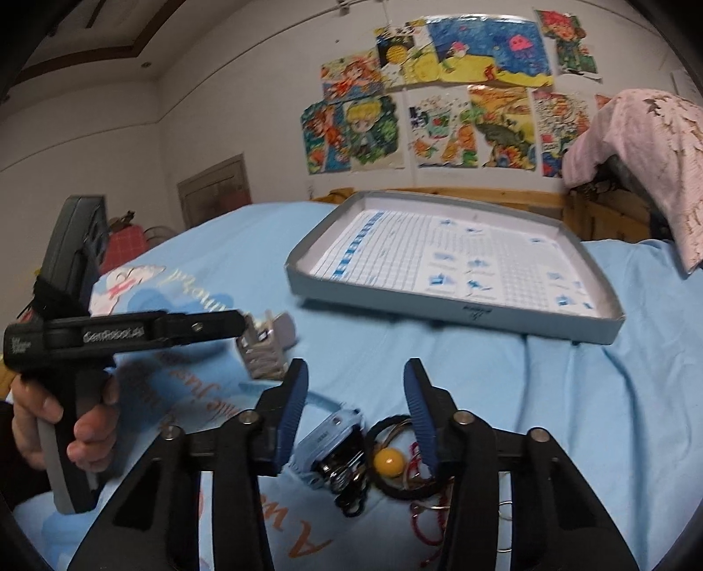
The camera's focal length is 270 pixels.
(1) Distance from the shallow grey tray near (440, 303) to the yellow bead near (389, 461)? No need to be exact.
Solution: About 14 centimetres.
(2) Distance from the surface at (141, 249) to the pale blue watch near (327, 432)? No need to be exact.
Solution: About 217 centimetres.
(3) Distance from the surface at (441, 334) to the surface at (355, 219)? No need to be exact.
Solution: About 25 centimetres.
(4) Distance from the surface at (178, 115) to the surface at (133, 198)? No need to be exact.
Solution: About 78 centimetres.
